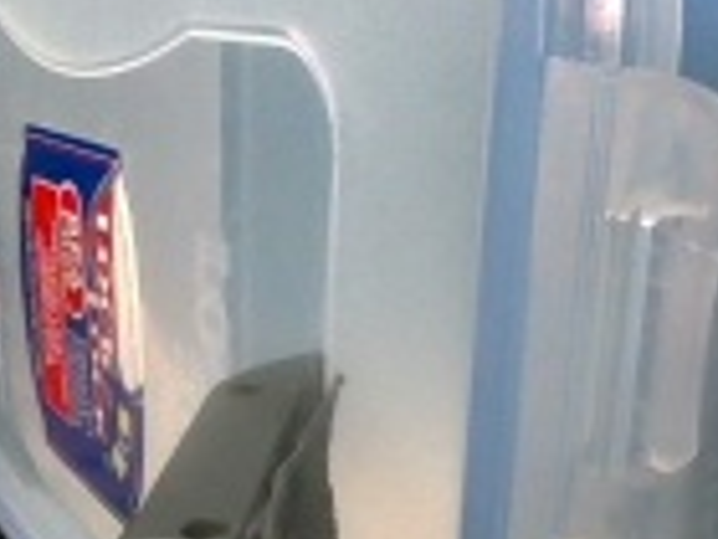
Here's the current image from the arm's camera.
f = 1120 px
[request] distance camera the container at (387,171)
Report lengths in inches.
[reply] 3.8in.
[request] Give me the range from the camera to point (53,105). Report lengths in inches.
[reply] 8.1in.
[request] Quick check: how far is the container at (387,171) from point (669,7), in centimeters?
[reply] 2.8cm.
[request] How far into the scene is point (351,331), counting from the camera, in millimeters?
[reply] 109mm.
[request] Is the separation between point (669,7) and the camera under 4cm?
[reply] No.
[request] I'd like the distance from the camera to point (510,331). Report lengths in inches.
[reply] 3.2in.
